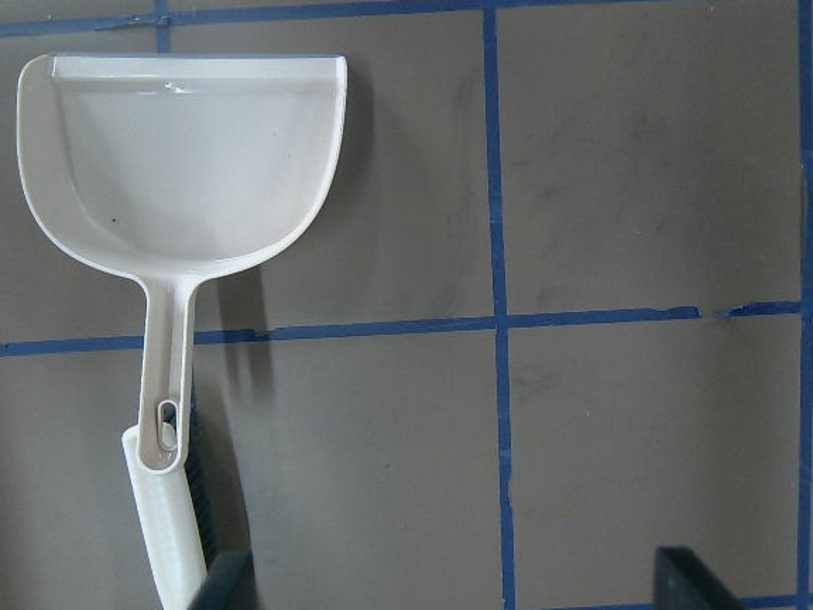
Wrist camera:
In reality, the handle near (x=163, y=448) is 32 millimeters wide.
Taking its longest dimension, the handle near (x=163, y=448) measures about 123 millimeters.
